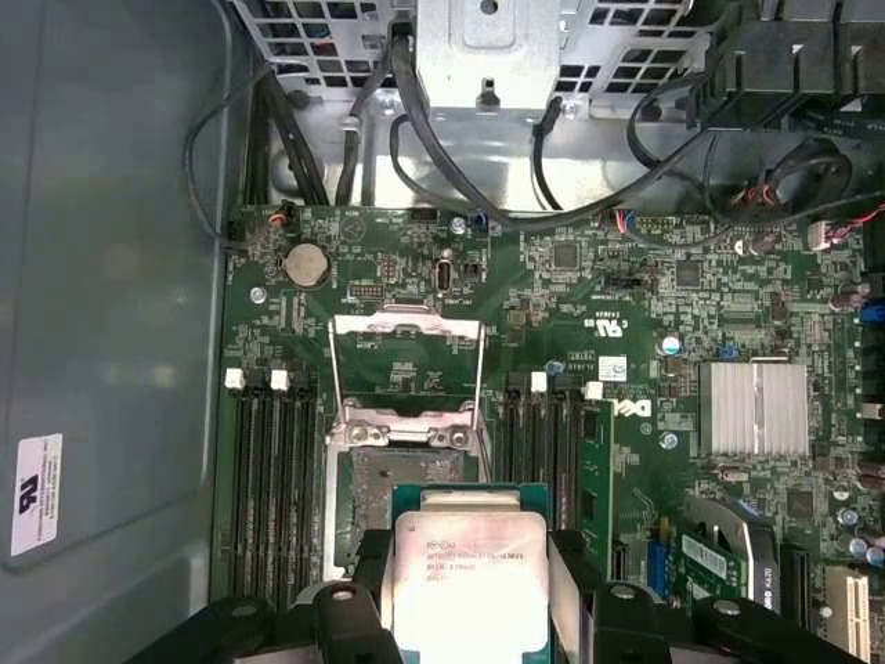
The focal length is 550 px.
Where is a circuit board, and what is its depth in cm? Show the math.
Pixel: (603, 325)
Edges: (220, 405), (860, 405)
Apparent size = 860 - 220 = 640 px
Real size ≈ 29.9 cm
Distance from the camera = focal length · real size / apparent size = 550 · 29.9 / 640 = 25.7 cm
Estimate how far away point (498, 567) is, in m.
0.15
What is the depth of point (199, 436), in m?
0.24
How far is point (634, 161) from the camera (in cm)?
27.8
